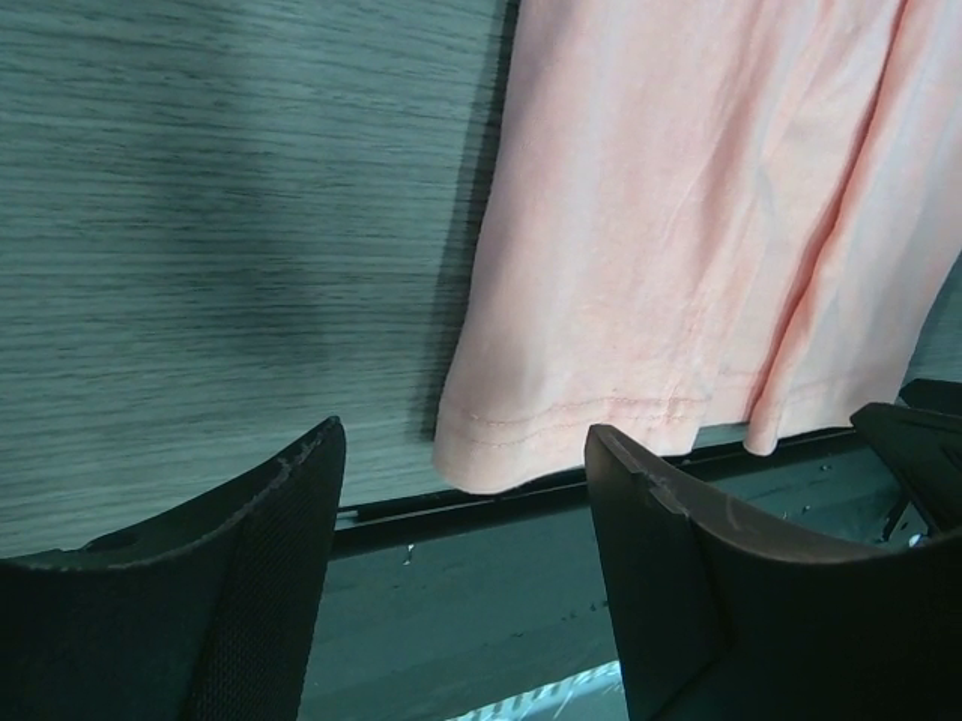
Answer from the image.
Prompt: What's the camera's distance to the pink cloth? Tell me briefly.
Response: Roughly 18.9 cm.

